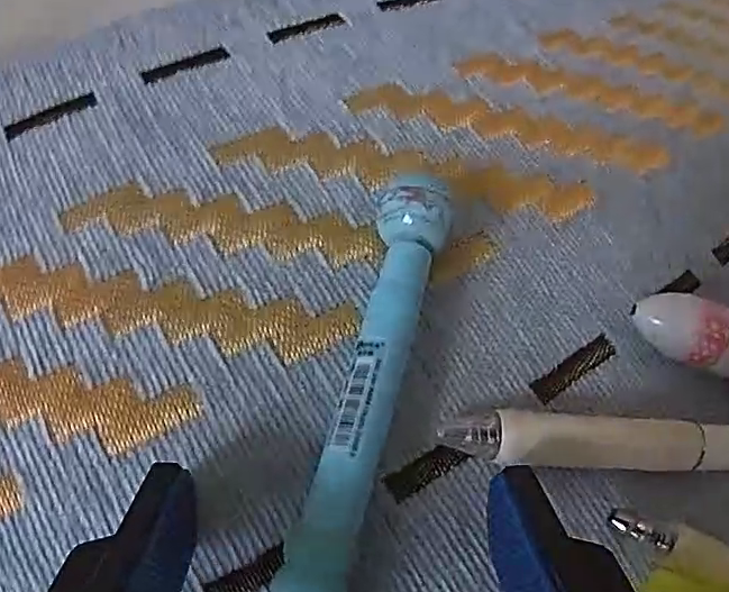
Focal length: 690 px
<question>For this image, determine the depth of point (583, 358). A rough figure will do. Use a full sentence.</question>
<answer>Point (583, 358) lies at roughly 15 centimeters from the camera.</answer>
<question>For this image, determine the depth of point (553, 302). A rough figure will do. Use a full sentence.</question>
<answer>Point (553, 302) lies at roughly 16 centimeters from the camera.</answer>
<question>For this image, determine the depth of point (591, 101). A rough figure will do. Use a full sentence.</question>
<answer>Point (591, 101) lies at roughly 20 centimeters from the camera.</answer>
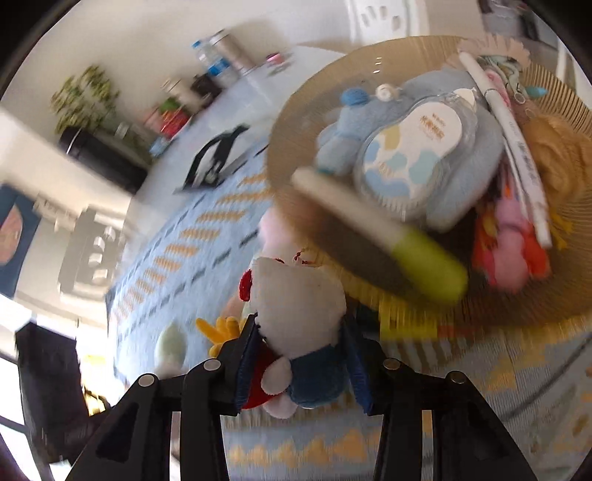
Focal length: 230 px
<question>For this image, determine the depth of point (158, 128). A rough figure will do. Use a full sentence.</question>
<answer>Point (158, 128) lies at roughly 58 centimeters from the camera.</answer>
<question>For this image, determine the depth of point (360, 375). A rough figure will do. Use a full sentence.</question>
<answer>Point (360, 375) lies at roughly 7 centimeters from the camera.</answer>
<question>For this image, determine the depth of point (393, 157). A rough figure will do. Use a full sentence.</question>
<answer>Point (393, 157) lies at roughly 9 centimeters from the camera.</answer>
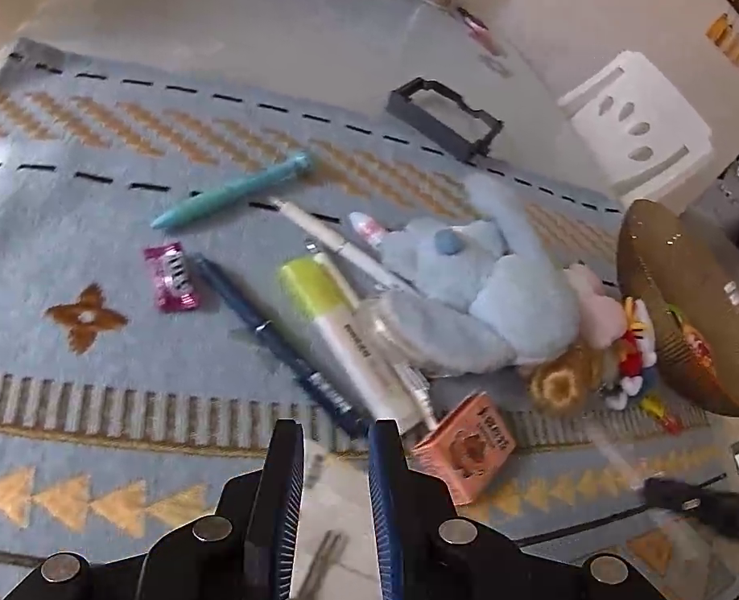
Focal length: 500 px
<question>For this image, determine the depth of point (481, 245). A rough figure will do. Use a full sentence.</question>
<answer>Point (481, 245) lies at roughly 31 centimeters from the camera.</answer>
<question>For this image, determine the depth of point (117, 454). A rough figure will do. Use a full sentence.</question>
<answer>Point (117, 454) lies at roughly 20 centimeters from the camera.</answer>
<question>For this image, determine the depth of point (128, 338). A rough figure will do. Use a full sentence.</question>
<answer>Point (128, 338) lies at roughly 23 centimeters from the camera.</answer>
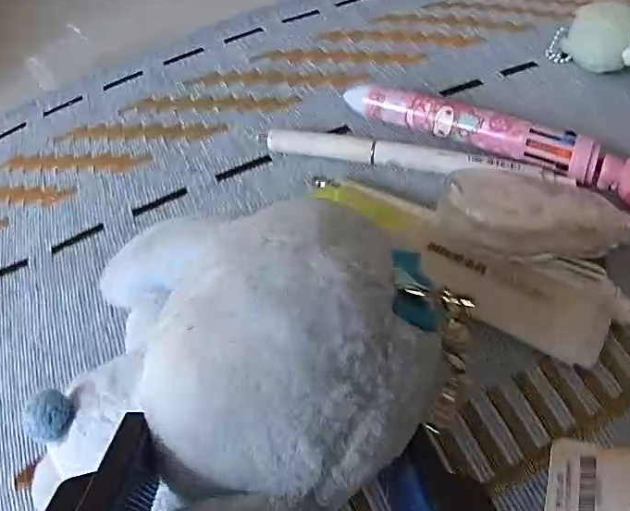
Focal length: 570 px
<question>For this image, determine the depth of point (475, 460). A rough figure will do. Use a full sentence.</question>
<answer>Point (475, 460) lies at roughly 16 centimeters from the camera.</answer>
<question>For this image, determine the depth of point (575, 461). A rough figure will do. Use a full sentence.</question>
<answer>Point (575, 461) lies at roughly 13 centimeters from the camera.</answer>
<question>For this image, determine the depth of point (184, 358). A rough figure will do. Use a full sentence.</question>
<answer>Point (184, 358) lies at roughly 10 centimeters from the camera.</answer>
